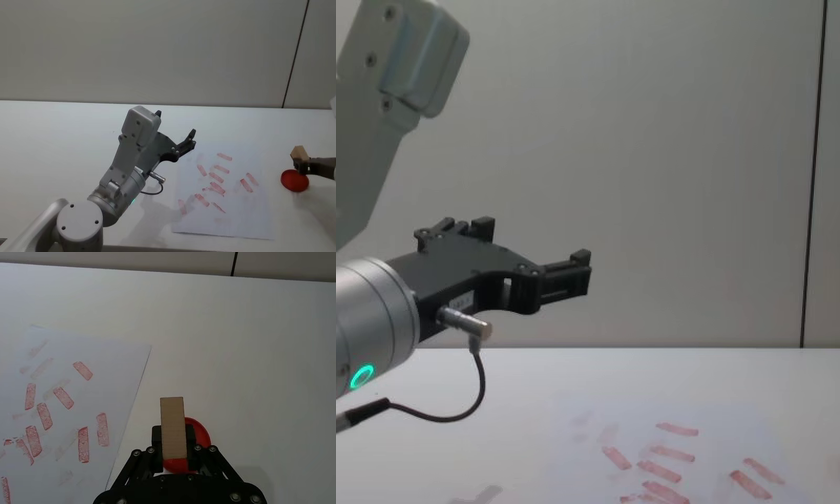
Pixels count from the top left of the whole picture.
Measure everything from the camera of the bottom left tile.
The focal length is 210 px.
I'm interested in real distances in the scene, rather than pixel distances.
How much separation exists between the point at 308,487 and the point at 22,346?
42.9cm

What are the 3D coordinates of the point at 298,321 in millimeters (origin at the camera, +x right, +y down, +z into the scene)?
(199, -87, 311)

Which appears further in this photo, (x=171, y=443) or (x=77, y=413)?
(x=77, y=413)

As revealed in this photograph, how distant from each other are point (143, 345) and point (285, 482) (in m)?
0.247

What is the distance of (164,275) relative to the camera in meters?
0.377

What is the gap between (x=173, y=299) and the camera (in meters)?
0.350

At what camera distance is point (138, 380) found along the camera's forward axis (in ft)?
0.944

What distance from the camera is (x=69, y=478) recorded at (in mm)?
233

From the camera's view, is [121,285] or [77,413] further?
[121,285]

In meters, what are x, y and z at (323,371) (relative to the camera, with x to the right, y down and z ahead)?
(0.210, -0.009, 0.274)

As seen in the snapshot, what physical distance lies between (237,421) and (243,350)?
10.6cm

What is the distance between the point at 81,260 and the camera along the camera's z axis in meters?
0.404

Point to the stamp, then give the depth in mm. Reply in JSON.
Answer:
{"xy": [172, 428], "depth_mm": 157}

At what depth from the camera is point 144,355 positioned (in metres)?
0.306

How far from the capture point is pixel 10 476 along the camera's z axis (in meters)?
0.238

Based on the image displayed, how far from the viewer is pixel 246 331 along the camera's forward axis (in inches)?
12.22

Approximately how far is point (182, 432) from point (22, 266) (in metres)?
0.503

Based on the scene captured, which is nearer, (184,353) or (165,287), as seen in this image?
(184,353)
